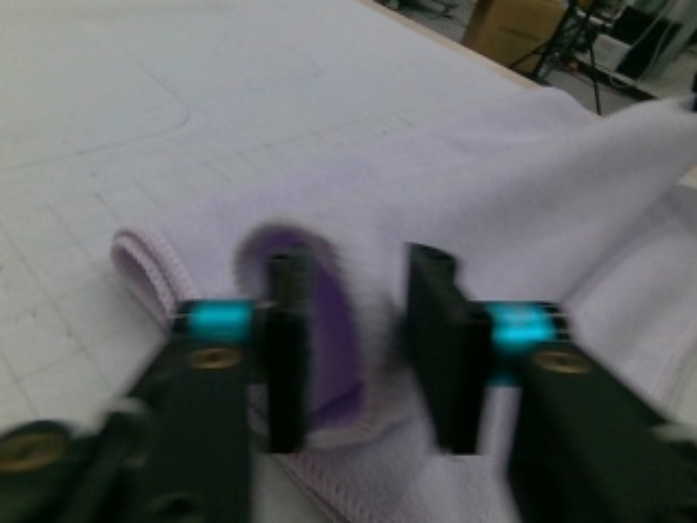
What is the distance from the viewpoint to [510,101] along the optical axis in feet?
1.20

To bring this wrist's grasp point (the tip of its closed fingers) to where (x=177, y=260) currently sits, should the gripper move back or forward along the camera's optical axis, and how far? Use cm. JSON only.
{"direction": "forward", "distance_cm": 4.0}

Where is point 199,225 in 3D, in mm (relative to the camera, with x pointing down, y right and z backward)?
(-14, -58, -180)

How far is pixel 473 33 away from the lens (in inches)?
102.92

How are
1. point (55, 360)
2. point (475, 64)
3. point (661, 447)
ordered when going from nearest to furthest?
point (661, 447) → point (55, 360) → point (475, 64)

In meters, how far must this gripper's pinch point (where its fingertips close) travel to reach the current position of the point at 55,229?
0.13

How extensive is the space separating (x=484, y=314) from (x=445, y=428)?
0.02m

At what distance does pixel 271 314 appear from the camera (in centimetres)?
7.6

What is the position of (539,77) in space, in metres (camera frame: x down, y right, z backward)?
(-0.986, 1.012, -2.607)

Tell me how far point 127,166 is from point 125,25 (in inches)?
7.12

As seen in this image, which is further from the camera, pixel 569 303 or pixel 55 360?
pixel 569 303

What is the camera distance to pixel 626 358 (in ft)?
0.71

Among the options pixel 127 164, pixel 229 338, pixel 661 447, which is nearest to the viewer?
pixel 661 447

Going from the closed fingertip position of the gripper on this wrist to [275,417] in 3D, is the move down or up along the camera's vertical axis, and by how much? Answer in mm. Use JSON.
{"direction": "down", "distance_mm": 18}

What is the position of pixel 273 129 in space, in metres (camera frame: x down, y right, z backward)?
(-0.079, -0.045, -0.279)

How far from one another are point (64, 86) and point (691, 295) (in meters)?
0.37

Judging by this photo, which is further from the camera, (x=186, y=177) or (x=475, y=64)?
(x=475, y=64)

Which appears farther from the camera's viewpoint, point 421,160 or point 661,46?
point 661,46

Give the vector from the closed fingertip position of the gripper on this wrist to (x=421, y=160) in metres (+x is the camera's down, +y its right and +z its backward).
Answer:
(-0.068, 0.042, -0.172)

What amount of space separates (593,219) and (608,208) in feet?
0.06

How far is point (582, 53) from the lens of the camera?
2.83 meters

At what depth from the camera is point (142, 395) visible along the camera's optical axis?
60mm

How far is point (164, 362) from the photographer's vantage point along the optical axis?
67 mm

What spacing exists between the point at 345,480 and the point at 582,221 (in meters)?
0.18

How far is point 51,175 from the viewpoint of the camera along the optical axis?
0.20 m

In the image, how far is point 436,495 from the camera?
0.389 feet

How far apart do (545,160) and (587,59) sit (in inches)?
122.96
